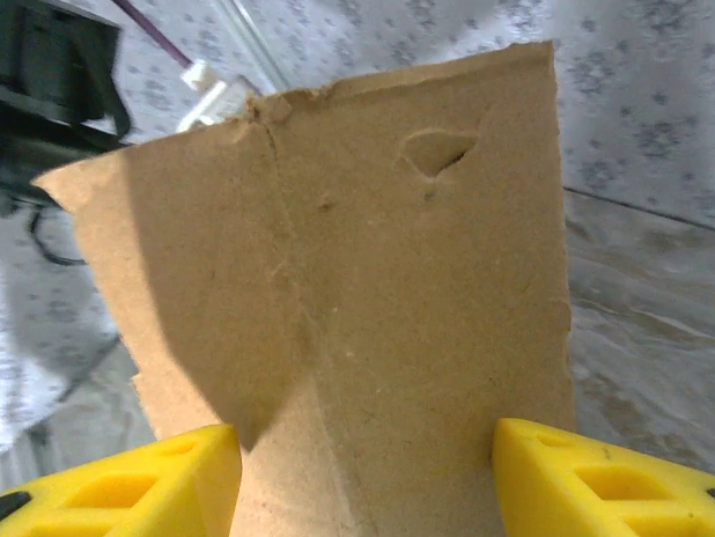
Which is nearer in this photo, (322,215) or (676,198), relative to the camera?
(322,215)

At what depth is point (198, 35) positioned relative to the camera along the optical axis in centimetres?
69.8

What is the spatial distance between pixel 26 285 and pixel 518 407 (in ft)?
2.555

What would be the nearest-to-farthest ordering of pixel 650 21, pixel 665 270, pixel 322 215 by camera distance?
pixel 322 215 < pixel 650 21 < pixel 665 270

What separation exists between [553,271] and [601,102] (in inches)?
15.64

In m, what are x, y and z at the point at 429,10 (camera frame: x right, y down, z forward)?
(0.075, -0.266, 0.465)

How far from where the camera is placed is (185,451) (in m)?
0.080

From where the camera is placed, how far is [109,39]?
0.268 metres

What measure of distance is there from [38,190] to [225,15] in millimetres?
549

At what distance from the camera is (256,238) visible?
0.086 meters

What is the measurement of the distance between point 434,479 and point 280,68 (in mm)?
797

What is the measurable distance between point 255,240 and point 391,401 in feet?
0.142

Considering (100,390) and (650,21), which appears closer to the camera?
(650,21)

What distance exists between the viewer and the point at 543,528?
0.070 meters

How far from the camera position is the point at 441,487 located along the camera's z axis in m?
0.100

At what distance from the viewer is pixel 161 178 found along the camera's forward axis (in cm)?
9.1

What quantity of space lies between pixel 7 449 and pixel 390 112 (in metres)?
0.937

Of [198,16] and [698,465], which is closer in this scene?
[698,465]

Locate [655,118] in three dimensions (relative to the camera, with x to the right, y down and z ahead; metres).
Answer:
(0.260, -0.131, 0.389)

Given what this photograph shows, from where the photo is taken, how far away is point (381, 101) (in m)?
0.083

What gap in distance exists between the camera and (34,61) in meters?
0.255

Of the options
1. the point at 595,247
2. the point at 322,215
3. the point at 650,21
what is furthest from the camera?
the point at 595,247

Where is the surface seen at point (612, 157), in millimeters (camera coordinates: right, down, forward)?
(260, -113, 456)
